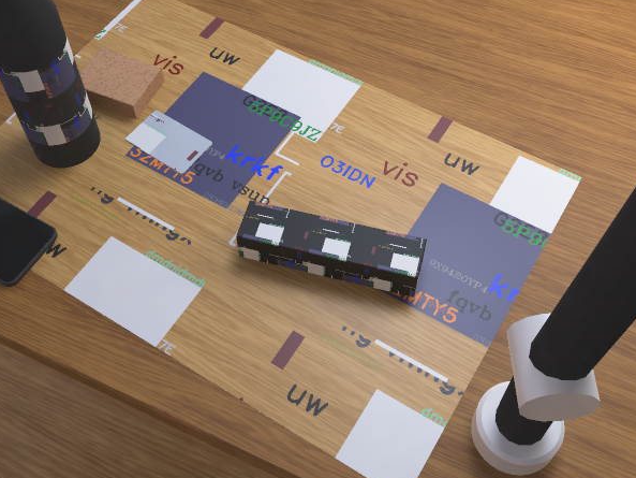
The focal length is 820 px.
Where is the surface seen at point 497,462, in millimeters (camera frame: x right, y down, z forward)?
(151, 188, 700)

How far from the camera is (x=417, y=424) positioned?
735 millimetres

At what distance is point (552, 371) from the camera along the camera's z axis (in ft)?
1.869

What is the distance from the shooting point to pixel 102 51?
0.952m

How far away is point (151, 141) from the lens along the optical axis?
2.978 feet

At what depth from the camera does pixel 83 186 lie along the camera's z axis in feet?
2.873

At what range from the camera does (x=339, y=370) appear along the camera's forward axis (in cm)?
76.2

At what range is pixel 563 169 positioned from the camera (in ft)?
2.910

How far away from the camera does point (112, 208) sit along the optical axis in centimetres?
86.0

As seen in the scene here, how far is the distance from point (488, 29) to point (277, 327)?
47.4 cm

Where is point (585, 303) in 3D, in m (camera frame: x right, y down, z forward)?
(0.161, 0.039, 0.500)

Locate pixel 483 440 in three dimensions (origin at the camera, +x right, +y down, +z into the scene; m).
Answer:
(0.139, 0.169, 0.697)

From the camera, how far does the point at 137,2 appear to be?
103.1 centimetres

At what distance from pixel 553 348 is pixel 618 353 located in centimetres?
25.3
